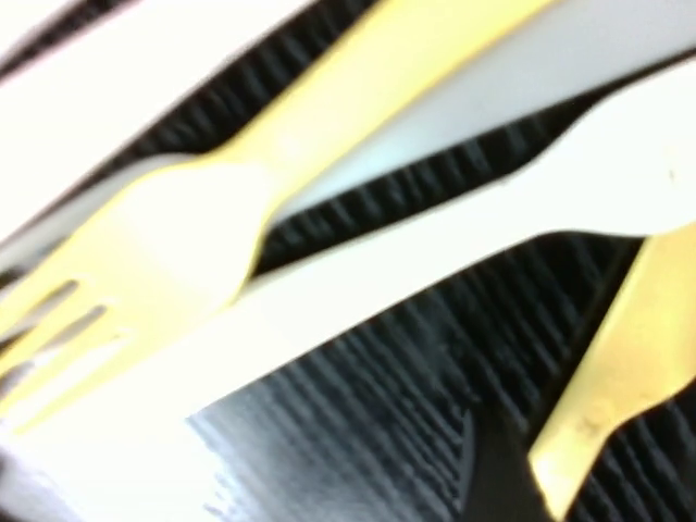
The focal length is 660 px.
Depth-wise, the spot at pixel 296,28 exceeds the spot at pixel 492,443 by 3 cm.
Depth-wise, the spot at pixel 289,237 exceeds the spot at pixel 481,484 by 6 cm.
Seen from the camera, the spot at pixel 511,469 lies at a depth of 9 cm.
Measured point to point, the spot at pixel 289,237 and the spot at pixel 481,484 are 7 cm apart.
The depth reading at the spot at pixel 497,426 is 10 cm.
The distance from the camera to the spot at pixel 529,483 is 9 cm.
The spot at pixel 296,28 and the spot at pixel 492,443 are 8 cm apart.
